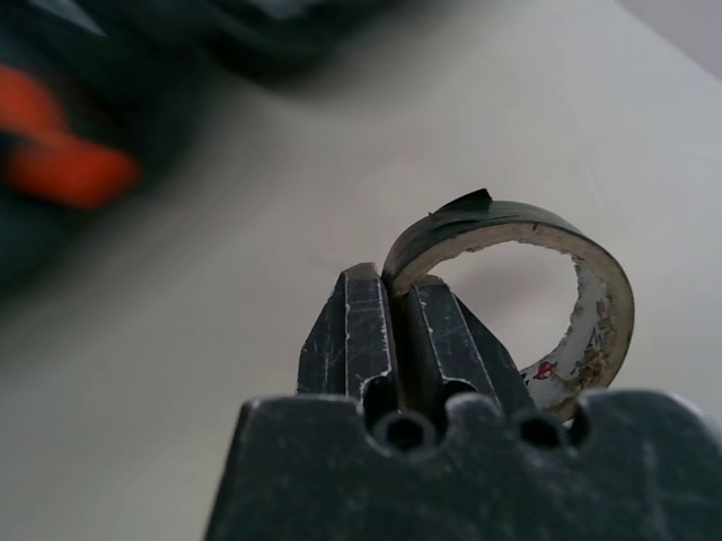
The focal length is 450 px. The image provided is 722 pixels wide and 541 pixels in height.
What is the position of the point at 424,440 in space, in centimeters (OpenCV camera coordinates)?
(0.9, 2.3, 6.0)

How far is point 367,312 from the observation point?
7.7cm

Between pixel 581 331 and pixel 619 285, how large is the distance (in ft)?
0.072

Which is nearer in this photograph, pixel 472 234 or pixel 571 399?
pixel 472 234

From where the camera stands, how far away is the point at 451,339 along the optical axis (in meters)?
0.072

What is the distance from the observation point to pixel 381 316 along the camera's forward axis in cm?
7.7

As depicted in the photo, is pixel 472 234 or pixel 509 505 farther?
pixel 472 234

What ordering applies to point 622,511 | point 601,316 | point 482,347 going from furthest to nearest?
point 601,316 > point 482,347 > point 622,511

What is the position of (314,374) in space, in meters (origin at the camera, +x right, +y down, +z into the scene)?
(-0.006, 0.016, 0.068)

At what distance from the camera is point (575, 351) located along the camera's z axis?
0.112m

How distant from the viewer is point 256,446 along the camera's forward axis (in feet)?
0.180

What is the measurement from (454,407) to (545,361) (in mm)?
73

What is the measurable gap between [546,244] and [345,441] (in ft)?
0.181

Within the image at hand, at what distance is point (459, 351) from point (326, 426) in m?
0.025

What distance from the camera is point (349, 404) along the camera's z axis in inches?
2.38

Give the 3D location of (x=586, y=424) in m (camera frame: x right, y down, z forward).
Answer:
(0.030, 0.020, 0.058)

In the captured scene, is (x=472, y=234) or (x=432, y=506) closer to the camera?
(x=432, y=506)

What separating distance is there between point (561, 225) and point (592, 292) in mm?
29

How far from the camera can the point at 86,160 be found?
13.2 centimetres

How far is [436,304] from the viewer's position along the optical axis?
0.269 ft

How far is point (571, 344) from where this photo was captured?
114mm

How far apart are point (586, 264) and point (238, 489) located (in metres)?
0.077

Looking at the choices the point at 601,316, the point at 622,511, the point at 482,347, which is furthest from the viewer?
the point at 601,316
